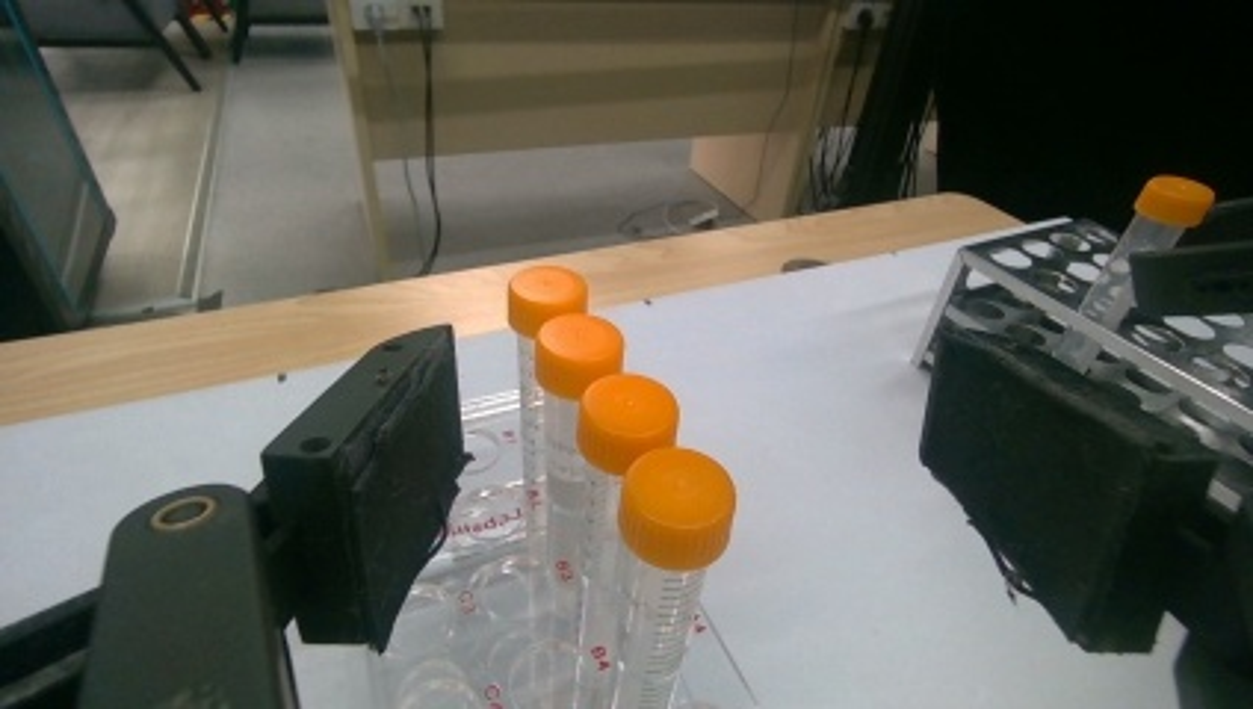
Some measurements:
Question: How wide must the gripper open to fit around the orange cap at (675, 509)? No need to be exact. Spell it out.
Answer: two centimetres

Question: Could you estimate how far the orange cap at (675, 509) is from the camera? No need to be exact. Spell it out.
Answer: eleven centimetres

